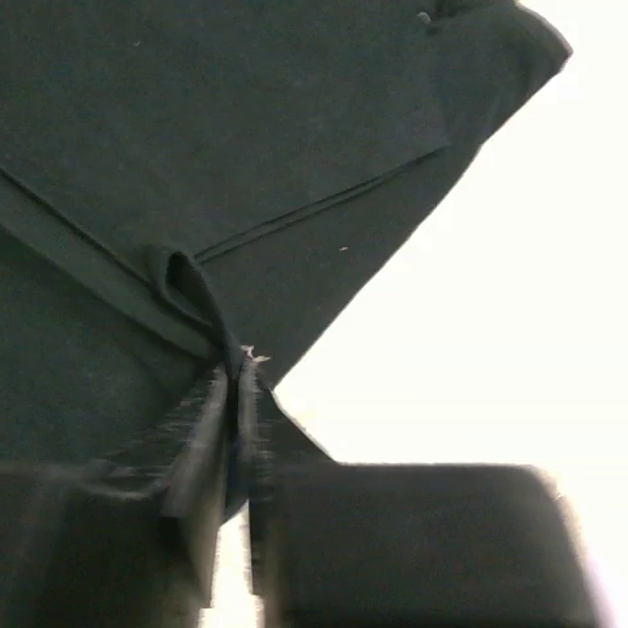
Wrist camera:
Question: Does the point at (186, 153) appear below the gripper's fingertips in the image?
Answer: no

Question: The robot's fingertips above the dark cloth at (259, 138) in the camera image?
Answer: no

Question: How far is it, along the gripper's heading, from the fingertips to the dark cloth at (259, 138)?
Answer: 11.6 centimeters

